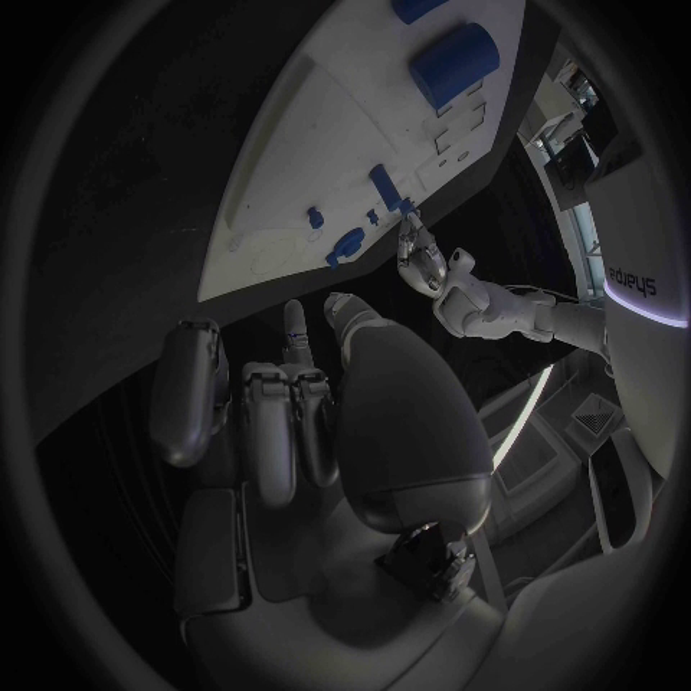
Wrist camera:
- the spot at pixel x=484, y=200 vs the spot at pixel x=376, y=206 depth delta: 629 mm
- depth of the spot at pixel x=292, y=161: 103 mm
- the spot at pixel x=357, y=203 distance to camera: 202 mm
